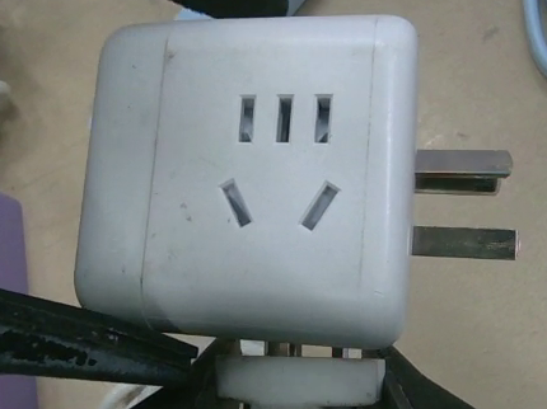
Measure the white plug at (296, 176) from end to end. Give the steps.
True size ≈ 5.4 cm
Opposite edges: (88, 162), (412, 185)
Size in pixels = sqrt((412 - 88)^2 + (185 - 162)^2) = 325 px
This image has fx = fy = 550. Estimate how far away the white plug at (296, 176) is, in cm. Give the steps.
Depth = focal length * true size / size in pixels = 550 * 5.4 / 325 = 9.1 cm
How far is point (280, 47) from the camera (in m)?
0.087
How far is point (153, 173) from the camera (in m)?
0.090
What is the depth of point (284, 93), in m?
0.086
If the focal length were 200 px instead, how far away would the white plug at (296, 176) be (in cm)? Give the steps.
Depth = focal length * true size / size in pixels = 200 * 5.4 / 325 = 3.3 cm
